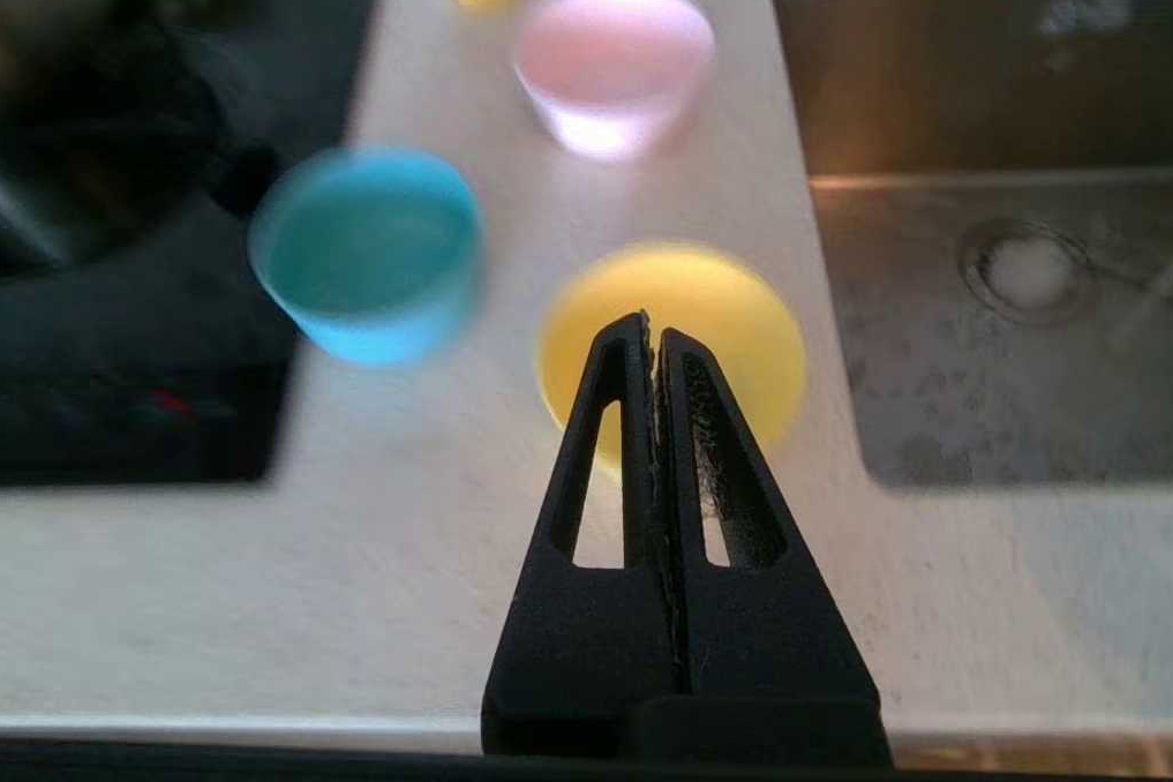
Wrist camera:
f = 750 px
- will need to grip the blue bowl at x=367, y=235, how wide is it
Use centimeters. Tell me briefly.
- Somewhere near 12.0 cm.
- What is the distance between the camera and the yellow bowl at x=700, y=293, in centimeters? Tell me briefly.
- Approximately 38.2 cm.
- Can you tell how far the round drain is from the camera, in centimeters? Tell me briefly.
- Maybe 63.8 cm.
